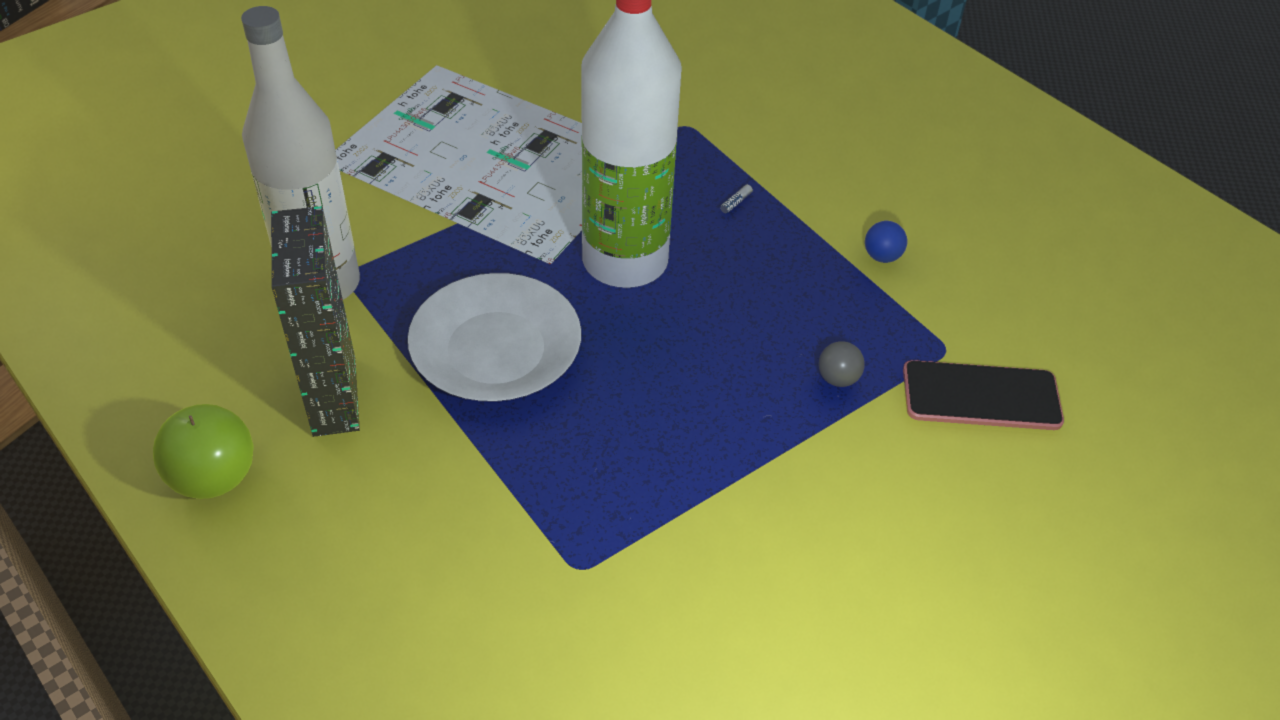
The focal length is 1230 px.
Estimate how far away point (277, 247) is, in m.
0.977
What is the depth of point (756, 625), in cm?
98.5
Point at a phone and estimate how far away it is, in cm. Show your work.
Position in the image: (982, 395)
Endpoints: (905, 389), (1059, 400)
Size in pixels = √((1059 - 905)² + (400 - 389)²) = 154 px
Physical size ≈ 14.2 cm
Depth = focal length · physical size / size in pixels = 1230 · 14.2 / 154 = 113.4 cm
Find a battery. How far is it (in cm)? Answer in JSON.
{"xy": [736, 198], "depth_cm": 130.6}
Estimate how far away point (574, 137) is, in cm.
137.9
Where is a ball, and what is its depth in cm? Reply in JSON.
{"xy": [886, 241], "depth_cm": 123.3}
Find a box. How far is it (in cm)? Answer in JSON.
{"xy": [314, 319], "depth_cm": 98.5}
